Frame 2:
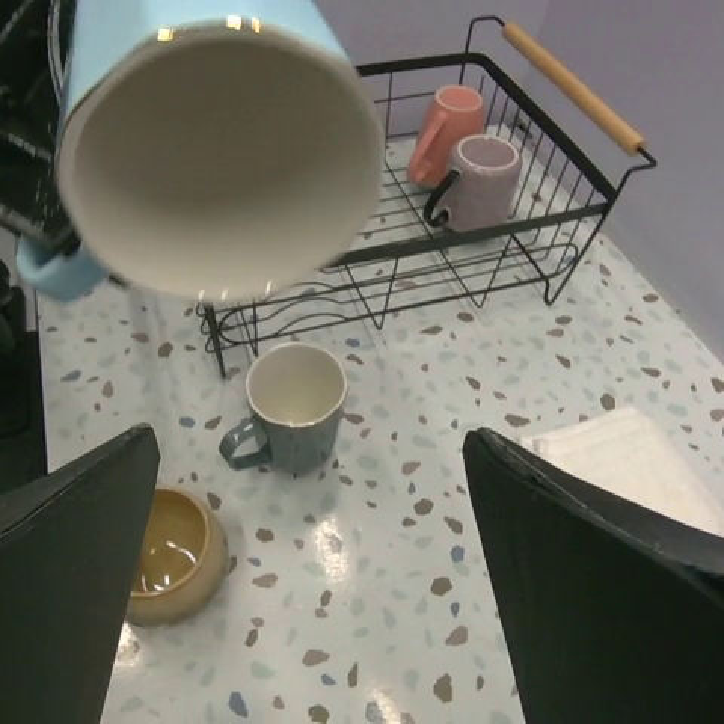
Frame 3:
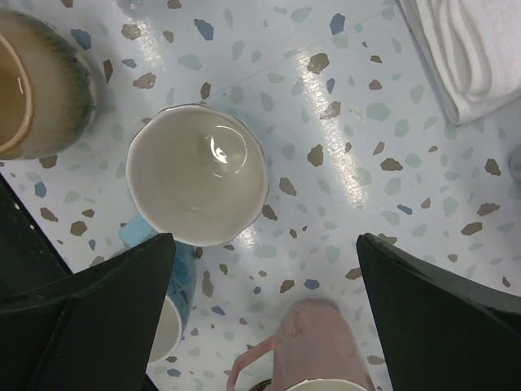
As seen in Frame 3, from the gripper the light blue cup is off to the left.
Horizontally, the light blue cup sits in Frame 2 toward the left.
